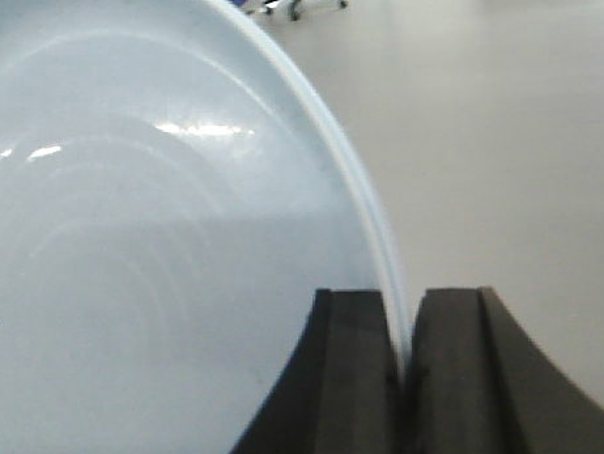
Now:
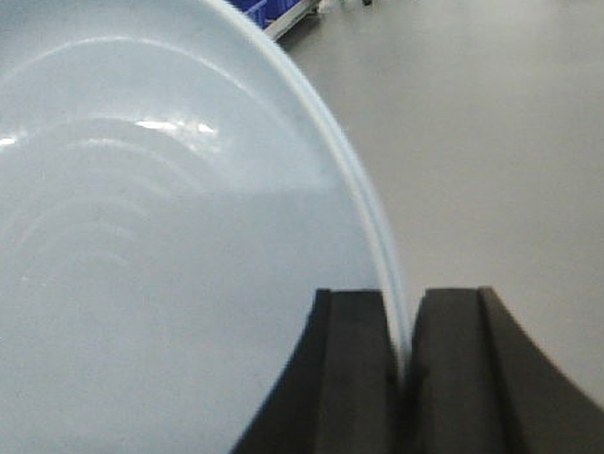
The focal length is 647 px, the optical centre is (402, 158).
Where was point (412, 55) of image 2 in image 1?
[342, 68]
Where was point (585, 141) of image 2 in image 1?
[509, 144]
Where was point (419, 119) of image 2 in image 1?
[350, 130]
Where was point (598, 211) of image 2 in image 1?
[523, 208]
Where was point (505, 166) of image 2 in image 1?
[435, 171]
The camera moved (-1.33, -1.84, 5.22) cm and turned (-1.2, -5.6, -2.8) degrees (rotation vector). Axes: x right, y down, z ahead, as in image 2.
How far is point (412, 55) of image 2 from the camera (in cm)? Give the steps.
Match in image 1: (342, 68)
Lens distortion: small
Corrected for the turn = (342, 68) rotated by (1.2, 5.6, 2.8) degrees = (410, 53)
Disparity in x = 410 - 412 = -2 px, too small to triangulate
Estimated depth ≈ 332.5 cm
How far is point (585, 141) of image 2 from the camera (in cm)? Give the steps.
Match in image 1: (509, 144)
Lens distortion: small
Corrected for the turn = (509, 144) rotated by (1.2, 5.6, 2.8) degrees = (576, 137)
Disparity in x = 576 - 585 = -9 px, too small to triangulate
Estimated depth ≈ 220.1 cm
